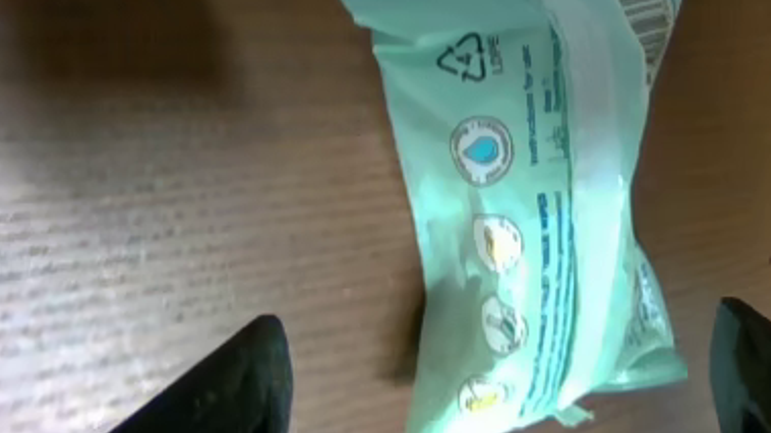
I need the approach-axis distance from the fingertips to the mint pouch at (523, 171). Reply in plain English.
0.041 metres in the pointing direction.
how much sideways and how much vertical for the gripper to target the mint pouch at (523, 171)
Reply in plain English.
Move the gripper 0.007 metres to the right and 0.010 metres up.
